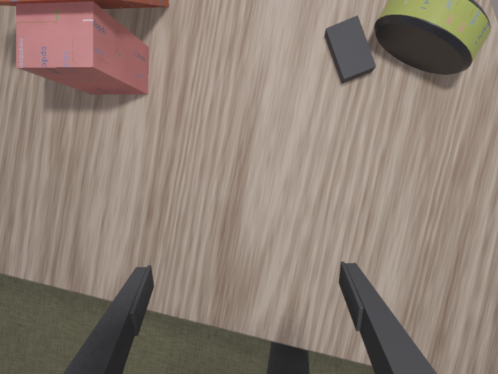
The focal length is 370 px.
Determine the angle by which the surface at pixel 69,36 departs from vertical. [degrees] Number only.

90

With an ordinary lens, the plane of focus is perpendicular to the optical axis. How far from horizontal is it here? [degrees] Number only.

8

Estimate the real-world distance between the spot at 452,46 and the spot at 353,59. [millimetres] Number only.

86

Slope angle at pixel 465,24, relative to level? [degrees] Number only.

22

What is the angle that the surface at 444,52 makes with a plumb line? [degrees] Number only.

0

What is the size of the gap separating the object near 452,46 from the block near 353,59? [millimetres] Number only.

8

